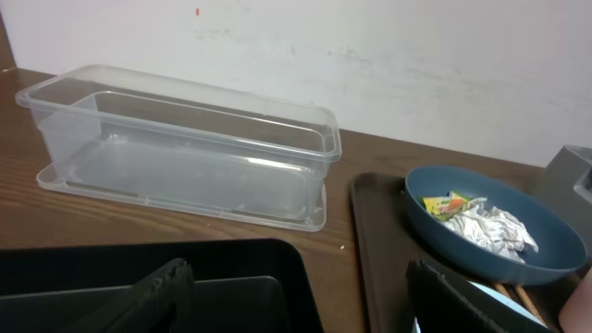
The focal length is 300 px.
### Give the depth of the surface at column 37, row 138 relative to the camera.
40.4 centimeters.

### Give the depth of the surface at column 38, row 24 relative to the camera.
53.9 centimeters.

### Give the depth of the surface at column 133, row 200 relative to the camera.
33.7 centimeters.

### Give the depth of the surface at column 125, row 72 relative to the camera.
39.3 centimeters.

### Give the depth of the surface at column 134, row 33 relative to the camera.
54.1 centimeters.

